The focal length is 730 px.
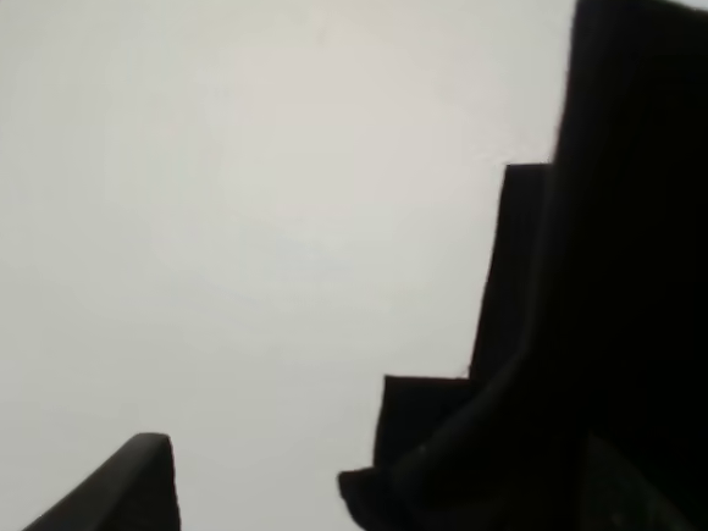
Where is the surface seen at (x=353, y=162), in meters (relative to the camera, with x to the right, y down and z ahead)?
(0.000, -0.039, 0.279)

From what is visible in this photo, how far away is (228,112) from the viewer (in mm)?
333

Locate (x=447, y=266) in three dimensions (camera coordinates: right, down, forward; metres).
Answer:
(0.031, 0.000, 0.242)

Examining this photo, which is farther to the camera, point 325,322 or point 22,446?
point 22,446

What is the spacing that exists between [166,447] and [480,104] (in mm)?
175

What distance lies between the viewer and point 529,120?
236 mm

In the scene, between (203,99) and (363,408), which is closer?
(363,408)

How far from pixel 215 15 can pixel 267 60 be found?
0.175 ft

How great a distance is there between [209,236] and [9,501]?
0.578 ft

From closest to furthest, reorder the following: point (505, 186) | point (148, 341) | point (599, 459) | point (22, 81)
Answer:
point (599, 459)
point (505, 186)
point (148, 341)
point (22, 81)

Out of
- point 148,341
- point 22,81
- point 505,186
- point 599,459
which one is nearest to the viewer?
point 599,459

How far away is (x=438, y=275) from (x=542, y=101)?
0.064m

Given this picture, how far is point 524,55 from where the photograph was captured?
24.3cm

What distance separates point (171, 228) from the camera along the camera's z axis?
1.113 ft

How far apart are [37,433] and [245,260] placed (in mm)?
155

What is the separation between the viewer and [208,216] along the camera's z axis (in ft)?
1.067

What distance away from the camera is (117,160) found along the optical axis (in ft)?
1.247

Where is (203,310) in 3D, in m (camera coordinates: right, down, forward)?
(-0.064, 0.019, 0.312)

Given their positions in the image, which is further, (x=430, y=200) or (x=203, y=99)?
(x=203, y=99)

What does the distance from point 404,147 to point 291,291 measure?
70mm

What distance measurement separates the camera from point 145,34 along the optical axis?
0.391 metres

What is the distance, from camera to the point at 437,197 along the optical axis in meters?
0.251

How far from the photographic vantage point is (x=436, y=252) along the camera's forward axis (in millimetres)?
246
